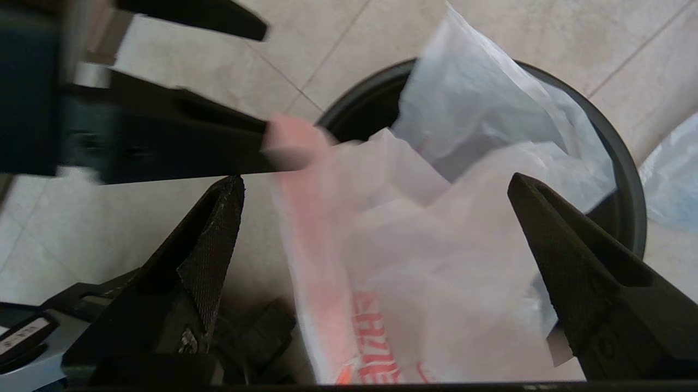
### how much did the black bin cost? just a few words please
can't tell from the photo

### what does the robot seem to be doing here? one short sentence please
it seems to be putting a plastic bag into a round black bin or pulling one out of it.

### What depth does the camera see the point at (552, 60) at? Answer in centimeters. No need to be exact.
43

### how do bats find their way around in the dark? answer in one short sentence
most bats use echolocation, making high-pitched calls and listening for the echoes.

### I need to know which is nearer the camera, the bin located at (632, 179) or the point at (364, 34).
bin located at (632, 179)

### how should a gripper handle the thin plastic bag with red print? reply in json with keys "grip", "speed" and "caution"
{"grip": "pinch a gathered fold of the plastic gently but firmly", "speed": "slow and steady", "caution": "avoid snagging or tearing the thin plastic"}

